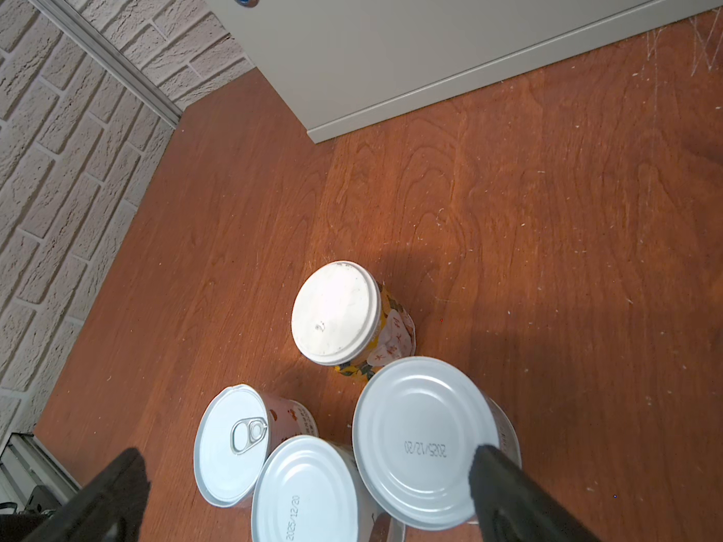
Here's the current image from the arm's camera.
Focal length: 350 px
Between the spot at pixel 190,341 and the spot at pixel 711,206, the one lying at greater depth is the spot at pixel 190,341.
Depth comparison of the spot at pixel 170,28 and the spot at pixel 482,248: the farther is the spot at pixel 170,28.
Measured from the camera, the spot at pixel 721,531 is 17.7 cm away.
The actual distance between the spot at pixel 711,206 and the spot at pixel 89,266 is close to 88.7 cm.
